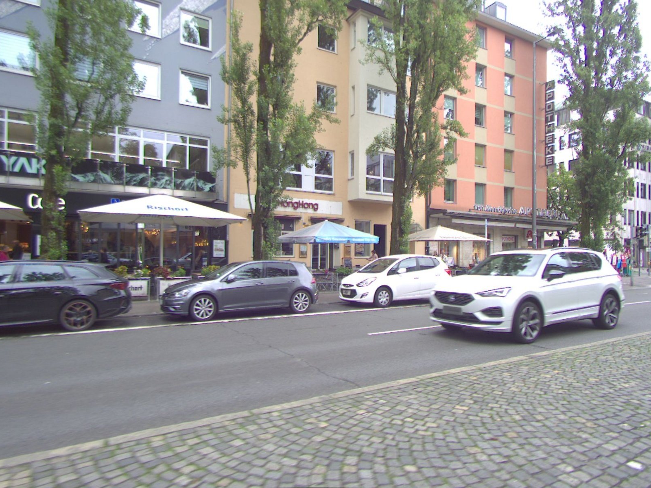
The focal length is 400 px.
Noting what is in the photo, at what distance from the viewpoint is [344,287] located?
12.6m

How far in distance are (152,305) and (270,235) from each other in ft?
18.8

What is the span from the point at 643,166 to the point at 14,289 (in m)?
63.6

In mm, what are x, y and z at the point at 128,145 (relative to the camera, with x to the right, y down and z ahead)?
(-11207, -5391, 22634)

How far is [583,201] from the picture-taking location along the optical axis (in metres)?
28.3

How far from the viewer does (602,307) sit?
8317mm

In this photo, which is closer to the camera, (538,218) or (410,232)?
(410,232)

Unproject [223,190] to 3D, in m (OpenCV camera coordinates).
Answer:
(-5.33, -2.71, 20.85)

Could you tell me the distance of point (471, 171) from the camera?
3017 centimetres

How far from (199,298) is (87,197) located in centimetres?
1147

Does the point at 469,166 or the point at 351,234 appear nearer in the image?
the point at 351,234

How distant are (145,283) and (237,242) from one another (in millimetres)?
8467

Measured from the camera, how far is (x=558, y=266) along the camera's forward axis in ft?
25.5

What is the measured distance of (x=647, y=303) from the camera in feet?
39.7

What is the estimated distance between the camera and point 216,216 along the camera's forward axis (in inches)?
649

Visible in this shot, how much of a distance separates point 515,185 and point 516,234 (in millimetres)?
3755

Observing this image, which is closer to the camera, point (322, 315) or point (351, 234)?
point (322, 315)

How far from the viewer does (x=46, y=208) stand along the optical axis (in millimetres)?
12360

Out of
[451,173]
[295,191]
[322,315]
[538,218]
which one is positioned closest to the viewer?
[322,315]

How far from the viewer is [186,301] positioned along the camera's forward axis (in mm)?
9394

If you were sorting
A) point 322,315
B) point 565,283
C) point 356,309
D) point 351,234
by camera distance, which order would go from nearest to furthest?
1. point 565,283
2. point 322,315
3. point 356,309
4. point 351,234

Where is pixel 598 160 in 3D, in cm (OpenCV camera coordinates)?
(1830, -539, 2711)

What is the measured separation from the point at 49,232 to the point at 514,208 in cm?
3124
